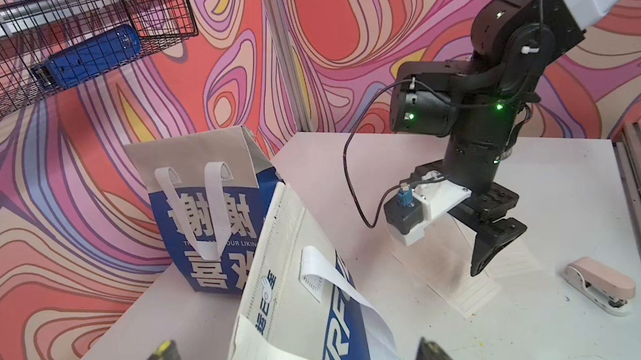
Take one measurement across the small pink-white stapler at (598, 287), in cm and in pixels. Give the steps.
Physical span ≈ 4.4 cm
Edge pixels: (592, 300), (609, 266)
Span in the image = sqrt((609 - 592)^2 + (300 - 266)^2) = 38 px
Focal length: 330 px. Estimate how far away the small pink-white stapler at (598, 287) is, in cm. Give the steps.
Distance = focal length * physical span / span in the image = 330 * 4.4 / 38 = 38.2 cm
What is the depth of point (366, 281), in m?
0.502
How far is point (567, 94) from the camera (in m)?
0.654
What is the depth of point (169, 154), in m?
0.439
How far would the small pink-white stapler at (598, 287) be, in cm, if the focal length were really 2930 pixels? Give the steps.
Distance = focal length * physical span / span in the image = 2930 * 4.4 / 38 = 339.3 cm
